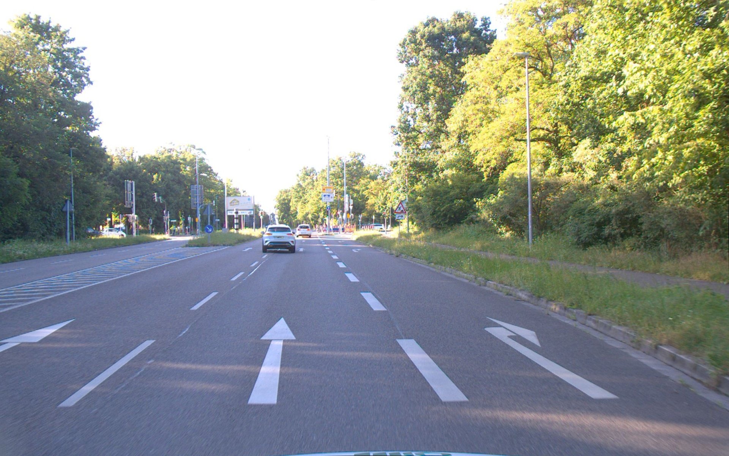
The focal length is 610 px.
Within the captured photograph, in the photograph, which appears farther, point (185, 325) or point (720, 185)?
point (720, 185)

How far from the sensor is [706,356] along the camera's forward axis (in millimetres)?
6572

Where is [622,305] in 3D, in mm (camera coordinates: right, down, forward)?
(3821, 1168, 9298)

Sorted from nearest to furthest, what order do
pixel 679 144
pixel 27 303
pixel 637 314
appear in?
1. pixel 637 314
2. pixel 27 303
3. pixel 679 144

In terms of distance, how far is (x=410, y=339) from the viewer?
840 centimetres

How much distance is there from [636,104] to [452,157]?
35860 millimetres

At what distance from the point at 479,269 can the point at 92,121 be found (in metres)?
62.5

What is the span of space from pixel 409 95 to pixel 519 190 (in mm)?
31532

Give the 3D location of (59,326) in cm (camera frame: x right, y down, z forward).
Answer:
(-475, 149, 935)

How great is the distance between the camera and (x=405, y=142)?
60.6 metres

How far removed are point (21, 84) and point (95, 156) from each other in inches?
445

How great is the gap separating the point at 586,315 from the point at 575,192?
17.9m

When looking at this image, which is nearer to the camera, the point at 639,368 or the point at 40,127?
the point at 639,368

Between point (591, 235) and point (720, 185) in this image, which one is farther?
point (591, 235)

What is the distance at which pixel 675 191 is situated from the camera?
17080mm

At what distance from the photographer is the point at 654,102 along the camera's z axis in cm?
1804

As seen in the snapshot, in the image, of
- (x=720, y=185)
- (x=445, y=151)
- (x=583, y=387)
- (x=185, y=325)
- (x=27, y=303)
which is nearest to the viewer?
(x=583, y=387)

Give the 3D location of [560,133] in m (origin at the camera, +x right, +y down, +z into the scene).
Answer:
(11.02, -4.98, 35.54)

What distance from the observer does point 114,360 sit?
6924 millimetres

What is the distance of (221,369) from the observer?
21.7ft

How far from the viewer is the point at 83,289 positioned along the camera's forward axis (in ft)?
49.0

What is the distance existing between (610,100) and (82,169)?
55865 mm

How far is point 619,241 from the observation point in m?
20.9
